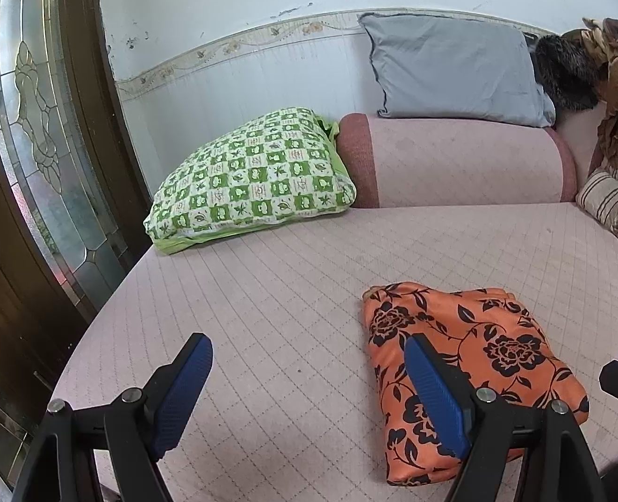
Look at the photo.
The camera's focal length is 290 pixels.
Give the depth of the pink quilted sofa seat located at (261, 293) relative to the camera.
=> It's 50.4 cm away.
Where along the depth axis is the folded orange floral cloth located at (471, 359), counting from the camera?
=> Depth: 26.6 cm.
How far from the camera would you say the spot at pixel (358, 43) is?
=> The camera is 76.9 cm from the spot at pixel (358, 43).
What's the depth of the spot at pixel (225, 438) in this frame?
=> It's 27.7 cm away.
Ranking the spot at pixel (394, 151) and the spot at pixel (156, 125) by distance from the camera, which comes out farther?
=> The spot at pixel (156, 125), I'd say.
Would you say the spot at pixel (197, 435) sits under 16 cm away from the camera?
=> Nope.
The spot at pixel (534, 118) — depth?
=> Its depth is about 64.2 cm.
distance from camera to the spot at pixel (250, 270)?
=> Somewhere near 56.9 cm.
